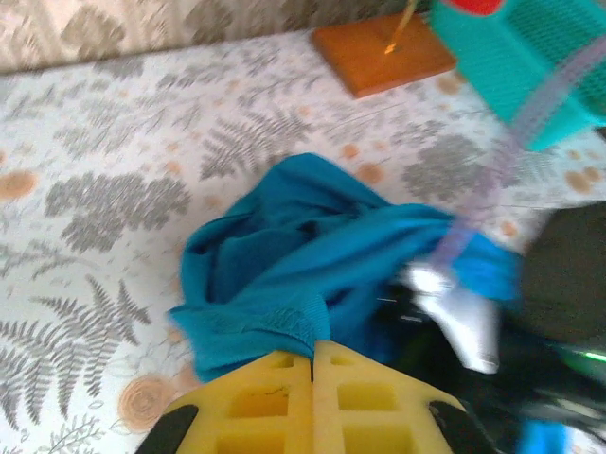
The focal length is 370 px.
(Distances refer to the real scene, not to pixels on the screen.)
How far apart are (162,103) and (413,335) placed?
1.233 feet

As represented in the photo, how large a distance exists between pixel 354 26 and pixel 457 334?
1.654 feet

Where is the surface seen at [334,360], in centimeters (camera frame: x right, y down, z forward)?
(0.6, 2.9, 8.1)

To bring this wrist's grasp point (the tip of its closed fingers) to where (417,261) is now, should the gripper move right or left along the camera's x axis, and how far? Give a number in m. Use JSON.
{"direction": "right", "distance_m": 0.061}

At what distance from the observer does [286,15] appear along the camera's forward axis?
538 mm

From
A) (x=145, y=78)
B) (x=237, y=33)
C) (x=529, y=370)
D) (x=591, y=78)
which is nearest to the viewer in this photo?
(x=529, y=370)

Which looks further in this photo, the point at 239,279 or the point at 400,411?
the point at 239,279

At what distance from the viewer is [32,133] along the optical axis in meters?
0.374

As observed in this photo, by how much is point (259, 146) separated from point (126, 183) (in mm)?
151

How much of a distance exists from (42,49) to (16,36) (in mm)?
24

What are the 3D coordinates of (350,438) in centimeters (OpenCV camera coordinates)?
(0.7, 3.4, 5.9)

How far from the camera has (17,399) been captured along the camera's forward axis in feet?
0.885

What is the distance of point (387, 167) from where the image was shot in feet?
1.520

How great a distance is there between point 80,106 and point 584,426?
504 mm

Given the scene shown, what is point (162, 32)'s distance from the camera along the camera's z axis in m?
0.463

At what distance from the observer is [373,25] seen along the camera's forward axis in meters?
0.565

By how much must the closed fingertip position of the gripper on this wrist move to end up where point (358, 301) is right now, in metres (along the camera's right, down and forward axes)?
(0.029, 0.009, 0.122)

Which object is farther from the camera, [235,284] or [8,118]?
[8,118]

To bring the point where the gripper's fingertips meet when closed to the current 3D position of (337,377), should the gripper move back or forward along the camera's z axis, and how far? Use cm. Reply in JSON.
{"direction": "back", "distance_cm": 2.1}

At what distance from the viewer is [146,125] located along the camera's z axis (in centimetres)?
41.1

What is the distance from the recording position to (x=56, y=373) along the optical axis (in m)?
0.283

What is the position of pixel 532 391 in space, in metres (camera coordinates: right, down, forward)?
(0.118, 0.085, 0.190)

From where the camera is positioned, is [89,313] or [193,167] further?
[193,167]

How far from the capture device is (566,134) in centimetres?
47.9

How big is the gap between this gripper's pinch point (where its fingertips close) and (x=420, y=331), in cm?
15.7

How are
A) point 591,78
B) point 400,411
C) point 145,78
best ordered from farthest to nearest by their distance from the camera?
point 591,78 > point 145,78 > point 400,411

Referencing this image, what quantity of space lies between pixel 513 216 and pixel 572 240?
378mm
